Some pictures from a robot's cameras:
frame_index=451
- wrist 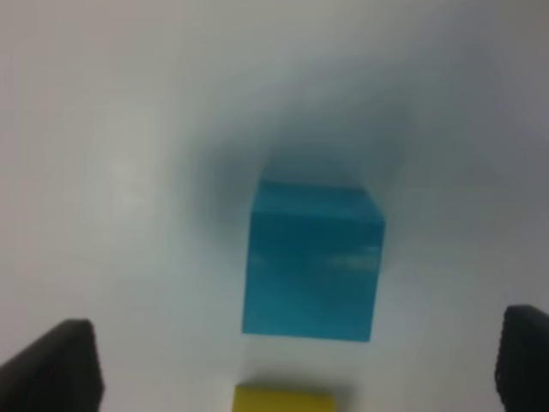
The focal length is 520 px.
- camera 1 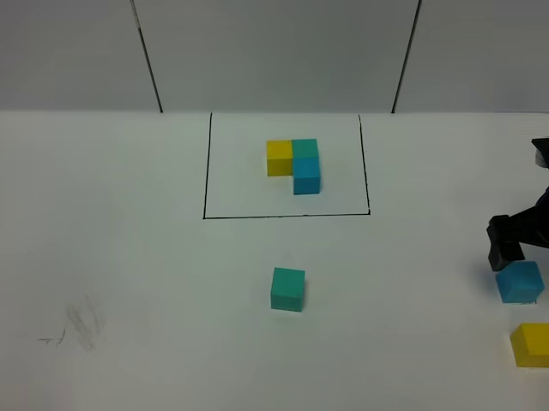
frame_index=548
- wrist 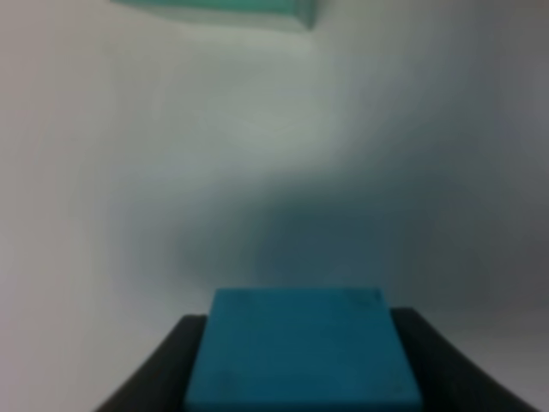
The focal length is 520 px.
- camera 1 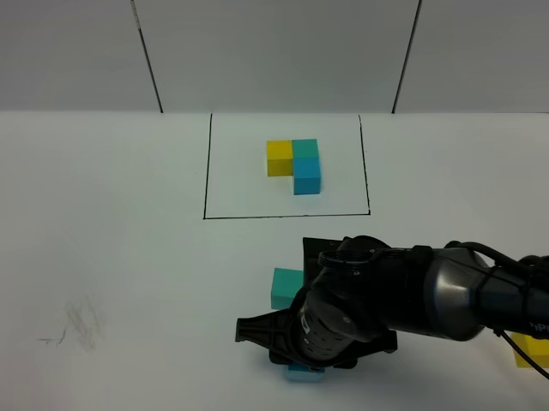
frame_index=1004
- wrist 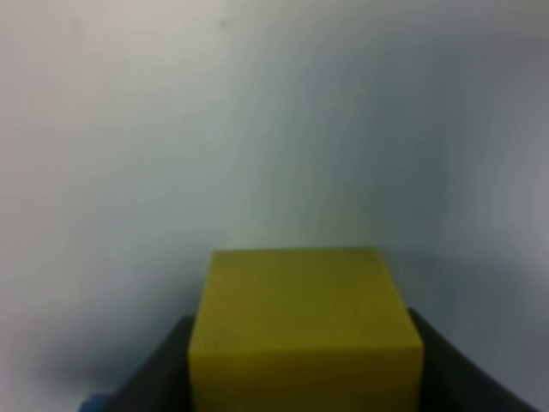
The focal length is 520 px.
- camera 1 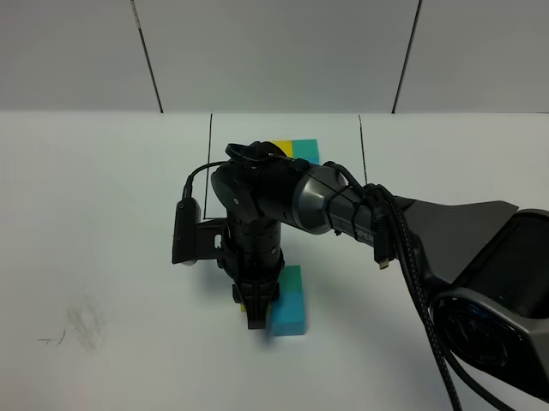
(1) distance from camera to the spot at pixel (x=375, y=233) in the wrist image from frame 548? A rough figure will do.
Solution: Approximately 15 cm.
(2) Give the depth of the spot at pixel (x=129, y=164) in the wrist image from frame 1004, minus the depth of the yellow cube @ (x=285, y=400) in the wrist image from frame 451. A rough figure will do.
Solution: -9 cm.
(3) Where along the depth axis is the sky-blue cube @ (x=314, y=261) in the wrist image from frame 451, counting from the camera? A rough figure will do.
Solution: Approximately 15 cm.
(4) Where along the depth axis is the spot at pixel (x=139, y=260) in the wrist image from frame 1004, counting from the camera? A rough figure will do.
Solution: Approximately 12 cm.
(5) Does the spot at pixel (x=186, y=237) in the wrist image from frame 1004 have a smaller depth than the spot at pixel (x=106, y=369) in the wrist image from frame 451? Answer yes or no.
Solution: Yes.
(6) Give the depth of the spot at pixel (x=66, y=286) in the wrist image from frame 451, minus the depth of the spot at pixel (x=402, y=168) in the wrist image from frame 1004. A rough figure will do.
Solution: 8 cm.
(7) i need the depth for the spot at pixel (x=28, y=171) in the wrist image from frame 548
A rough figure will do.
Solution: Approximately 17 cm.
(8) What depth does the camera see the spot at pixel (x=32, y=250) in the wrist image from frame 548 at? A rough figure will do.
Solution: Approximately 18 cm.
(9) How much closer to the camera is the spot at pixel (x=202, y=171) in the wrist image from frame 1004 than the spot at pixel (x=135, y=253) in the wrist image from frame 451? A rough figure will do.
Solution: 8 cm.
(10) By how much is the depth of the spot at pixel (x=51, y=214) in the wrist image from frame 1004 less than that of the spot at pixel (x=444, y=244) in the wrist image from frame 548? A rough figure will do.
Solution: 3 cm.
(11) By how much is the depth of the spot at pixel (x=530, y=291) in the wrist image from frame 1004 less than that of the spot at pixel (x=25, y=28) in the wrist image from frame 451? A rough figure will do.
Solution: 5 cm.
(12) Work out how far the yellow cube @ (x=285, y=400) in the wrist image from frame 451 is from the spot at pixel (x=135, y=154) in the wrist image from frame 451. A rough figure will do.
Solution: Approximately 11 cm.
